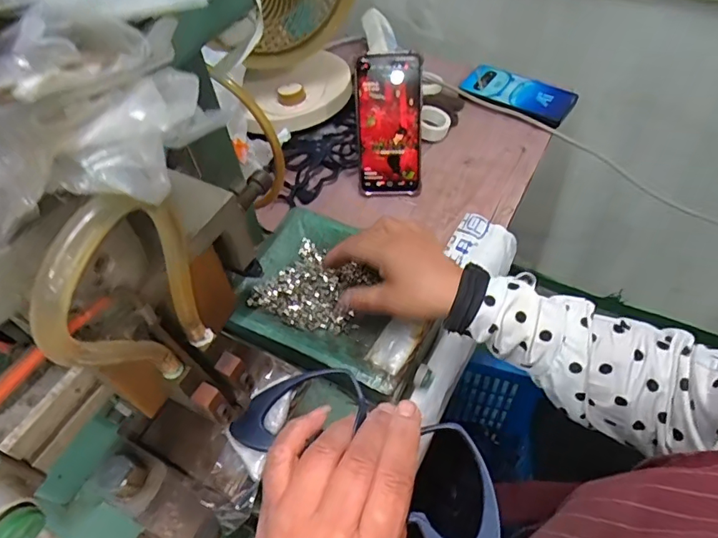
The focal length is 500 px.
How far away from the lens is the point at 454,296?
1.312ft

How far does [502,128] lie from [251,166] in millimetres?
361

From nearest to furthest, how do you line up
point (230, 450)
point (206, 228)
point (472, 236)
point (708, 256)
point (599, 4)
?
point (206, 228)
point (230, 450)
point (472, 236)
point (599, 4)
point (708, 256)

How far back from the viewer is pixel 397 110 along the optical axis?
0.588 metres

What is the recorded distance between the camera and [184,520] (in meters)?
0.259

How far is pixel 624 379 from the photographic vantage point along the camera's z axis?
37.1 cm

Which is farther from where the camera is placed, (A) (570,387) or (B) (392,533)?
(A) (570,387)

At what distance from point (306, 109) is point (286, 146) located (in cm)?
6.0

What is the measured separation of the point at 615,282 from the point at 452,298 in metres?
1.069

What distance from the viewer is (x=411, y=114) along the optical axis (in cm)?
59.1

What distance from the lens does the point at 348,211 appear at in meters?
0.646

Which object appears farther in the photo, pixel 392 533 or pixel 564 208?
pixel 564 208

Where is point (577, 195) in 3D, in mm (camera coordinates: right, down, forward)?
(486, -163, 1104)

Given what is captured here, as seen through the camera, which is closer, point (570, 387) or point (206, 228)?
point (206, 228)

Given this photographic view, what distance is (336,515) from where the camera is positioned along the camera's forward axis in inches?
8.90

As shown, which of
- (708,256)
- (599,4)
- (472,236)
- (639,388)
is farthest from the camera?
(708,256)

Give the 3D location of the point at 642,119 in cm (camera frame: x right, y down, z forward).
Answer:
(52.6, -27.8, 92.1)

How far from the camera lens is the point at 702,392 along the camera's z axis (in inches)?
13.25

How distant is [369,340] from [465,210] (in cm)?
25.2

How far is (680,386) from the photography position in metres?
0.354

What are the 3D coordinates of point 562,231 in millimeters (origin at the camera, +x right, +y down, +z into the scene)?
(507, -94, 1235)

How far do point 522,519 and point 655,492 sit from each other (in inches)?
16.26

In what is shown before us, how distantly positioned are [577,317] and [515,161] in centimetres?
34.5
